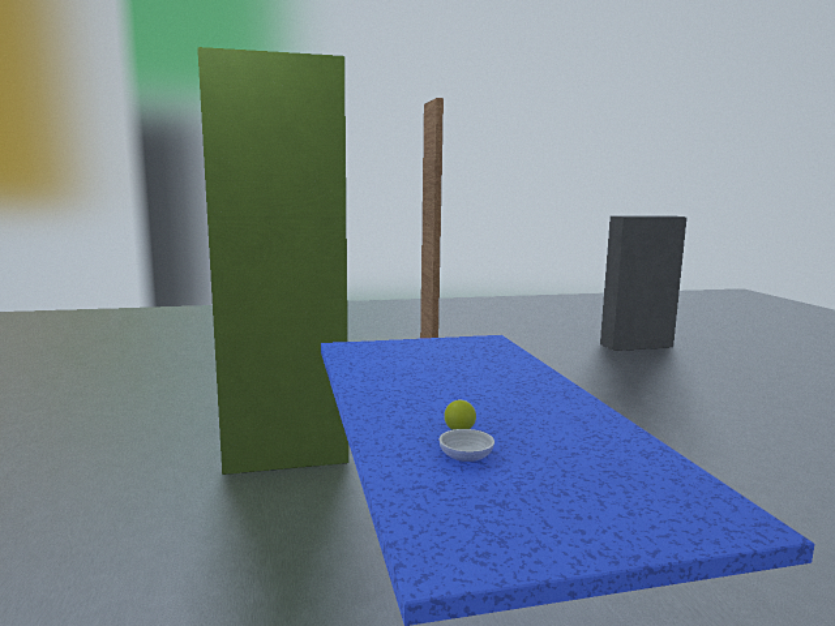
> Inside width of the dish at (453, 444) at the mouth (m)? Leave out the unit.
0.082
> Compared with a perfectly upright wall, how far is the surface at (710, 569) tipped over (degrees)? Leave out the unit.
0
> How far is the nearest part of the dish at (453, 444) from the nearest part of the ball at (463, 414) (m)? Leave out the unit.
0.022
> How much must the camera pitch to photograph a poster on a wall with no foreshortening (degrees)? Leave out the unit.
12
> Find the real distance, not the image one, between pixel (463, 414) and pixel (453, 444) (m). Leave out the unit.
0.060
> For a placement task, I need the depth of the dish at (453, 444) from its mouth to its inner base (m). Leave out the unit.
0.022
